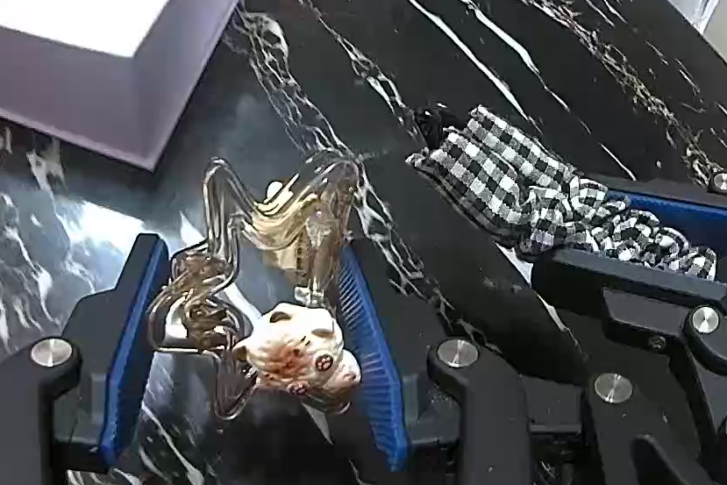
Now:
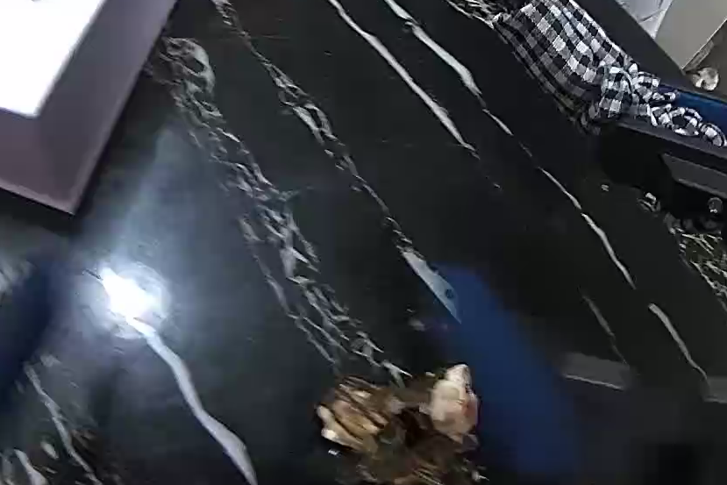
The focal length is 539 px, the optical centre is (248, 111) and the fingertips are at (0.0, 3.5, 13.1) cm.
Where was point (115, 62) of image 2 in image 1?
[196, 29]
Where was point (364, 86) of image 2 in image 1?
[431, 61]
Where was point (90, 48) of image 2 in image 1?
[176, 11]
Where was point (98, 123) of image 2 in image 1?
[180, 84]
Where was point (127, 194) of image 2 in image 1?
[207, 153]
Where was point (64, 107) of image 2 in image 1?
[155, 57]
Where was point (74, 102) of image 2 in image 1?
[163, 54]
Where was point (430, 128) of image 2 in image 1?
[494, 101]
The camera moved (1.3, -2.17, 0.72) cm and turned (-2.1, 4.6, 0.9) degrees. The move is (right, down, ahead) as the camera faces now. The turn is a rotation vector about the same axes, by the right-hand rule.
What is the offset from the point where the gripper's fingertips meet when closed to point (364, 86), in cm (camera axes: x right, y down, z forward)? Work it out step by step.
Match in image 1: (431, 61)
Lens distortion: small
With the camera's turn undone = (431, 61) rotated by (2.1, -4.6, -0.9) degrees = (384, 40)
Parallax in y = 40 - 86 = -46 px
Pixels from centre = 40 - 111 = -71 px
Depth = (focal length · move down - pixels from centre · move ahead) / parallax = (539 · (-2.17) - (-71) · 0.72) / (-46) = (-1169.63 - (-51.12)) / (-46) = -1118.51 / (-46) = 24.3 cm
Right of the camera = (x - centre x) · depth / focal length = (364 - 248) · 24.3 / 539 = 5.2 cm
Down from the camera = (y - centre y) · depth / focal length = (86 - 111) · 24.3 / 539 = -1.1 cm
From the fingertips = (right, down, depth) - fingertips = (5.2, -1.1, 24.3) - (0.0, 3.5, 13.1) = (5.2, -4.6, 11.2) cm
If I closed now, would that point be between the fingertips? no
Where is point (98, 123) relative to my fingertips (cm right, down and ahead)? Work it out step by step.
Match in image 1: (180, 84)
Lens distortion: small
With the camera's turn undone = (180, 84) rotated by (2.1, -4.6, -0.9) degrees = (135, 65)
Parallax in y = 65 - 123 = -58 px
Pixels from centre = 65 - 111 = -46 px
Depth = (focal length · move down - pixels from centre · move ahead) / parallax = (539 · (-2.17) - (-46) · 0.72) / (-58) = (-1169.63 - (-33.12)) / (-58) = -1136.51 / (-58) = 19.6 cm
Right of the camera = (x - centre x) · depth / focal length = (98 - 248) · 19.6 / 539 = -5.5 cm
Down from the camera = (y - centre y) · depth / focal length = (123 - 111) · 19.6 / 539 = 0.4 cm
From the fingertips = (right, down, depth) - fingertips = (-5.5, 0.4, 19.6) - (0.0, 3.5, 13.1) = (-5.5, -3.1, 6.5) cm
If I closed now, would that point be between the fingertips? no
